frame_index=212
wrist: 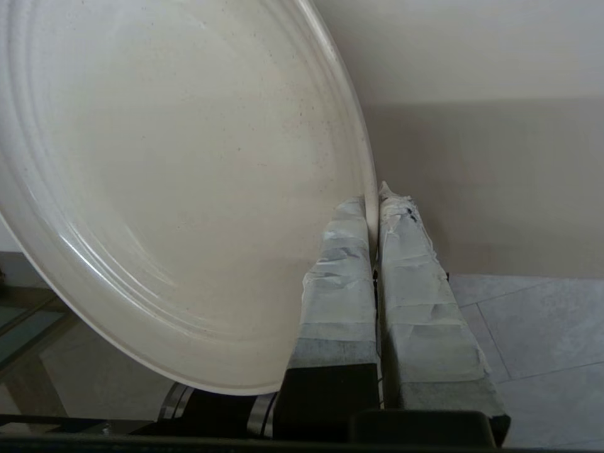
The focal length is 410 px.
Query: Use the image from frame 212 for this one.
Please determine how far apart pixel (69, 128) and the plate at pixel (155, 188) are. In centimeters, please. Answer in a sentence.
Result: The actual distance between pixel (69, 128) and the plate at pixel (155, 188) is close to 4.9 cm.
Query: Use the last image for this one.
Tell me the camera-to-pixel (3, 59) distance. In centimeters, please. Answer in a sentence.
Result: Measured from the camera, pixel (3, 59) is 19.1 cm away.
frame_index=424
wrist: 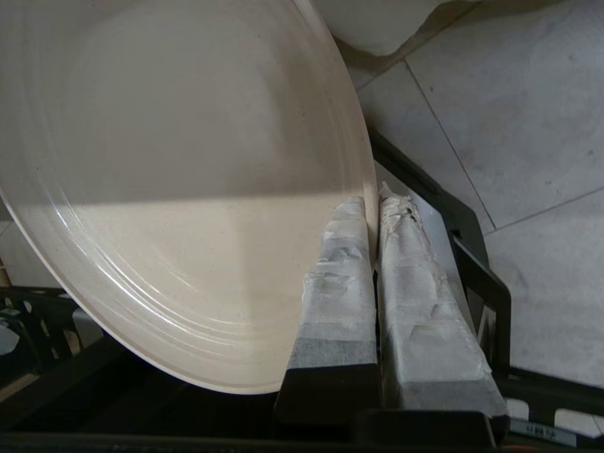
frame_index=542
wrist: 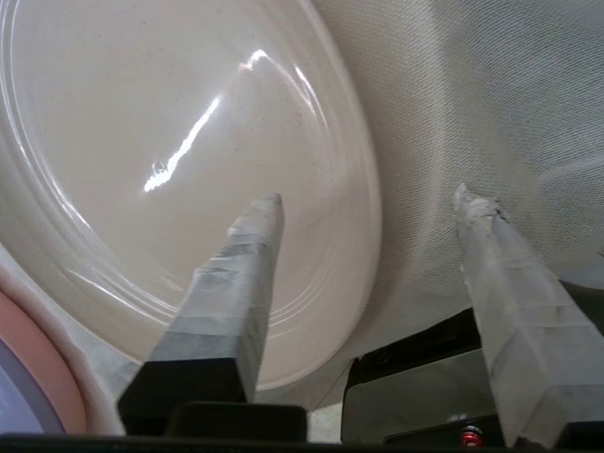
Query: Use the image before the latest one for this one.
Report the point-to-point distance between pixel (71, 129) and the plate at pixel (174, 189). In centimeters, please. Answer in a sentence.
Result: The actual distance between pixel (71, 129) and the plate at pixel (174, 189) is close to 5.8 cm.
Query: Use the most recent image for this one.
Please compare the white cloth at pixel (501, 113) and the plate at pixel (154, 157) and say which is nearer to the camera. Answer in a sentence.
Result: Between the white cloth at pixel (501, 113) and the plate at pixel (154, 157), the one that comes first in depth is the white cloth.
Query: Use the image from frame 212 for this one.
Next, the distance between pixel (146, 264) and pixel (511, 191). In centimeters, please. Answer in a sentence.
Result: Pixel (146, 264) and pixel (511, 191) sit about 19.4 cm from each other.
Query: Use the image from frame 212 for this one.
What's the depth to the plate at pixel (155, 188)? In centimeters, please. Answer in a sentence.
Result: Seen from the camera, the plate at pixel (155, 188) lies at a depth of 20.8 cm.
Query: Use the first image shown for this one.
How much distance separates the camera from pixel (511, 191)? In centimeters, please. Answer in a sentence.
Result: Pixel (511, 191) is at a depth of 19.2 cm.
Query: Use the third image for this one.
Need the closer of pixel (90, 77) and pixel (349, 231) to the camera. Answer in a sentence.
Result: Measured from the camera, the closer of pixel (90, 77) and pixel (349, 231) is pixel (349, 231).
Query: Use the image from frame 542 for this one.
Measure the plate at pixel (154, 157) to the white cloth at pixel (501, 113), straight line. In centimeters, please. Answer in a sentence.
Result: The Euclidean distance from the plate at pixel (154, 157) to the white cloth at pixel (501, 113) measures 13.3 cm.
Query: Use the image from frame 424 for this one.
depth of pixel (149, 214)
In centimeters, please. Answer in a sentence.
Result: Pixel (149, 214) sits 21.7 cm from the camera.
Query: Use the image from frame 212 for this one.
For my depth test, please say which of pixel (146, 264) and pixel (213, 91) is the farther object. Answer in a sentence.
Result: Of pixel (146, 264) and pixel (213, 91), the more distant from the viewpoint is pixel (146, 264).
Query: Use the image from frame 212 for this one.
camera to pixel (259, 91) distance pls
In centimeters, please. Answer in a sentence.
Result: Relative to the camera, pixel (259, 91) sits at a depth of 15.8 cm.
